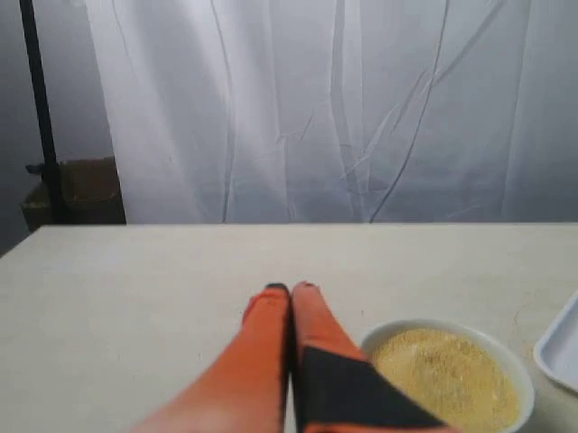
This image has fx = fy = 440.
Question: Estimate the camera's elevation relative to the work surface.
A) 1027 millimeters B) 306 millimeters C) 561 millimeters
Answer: B)

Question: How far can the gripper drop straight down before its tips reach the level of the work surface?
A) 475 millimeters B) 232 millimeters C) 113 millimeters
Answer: B)

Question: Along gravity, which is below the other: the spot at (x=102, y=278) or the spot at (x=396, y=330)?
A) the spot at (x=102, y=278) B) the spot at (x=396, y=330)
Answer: A)

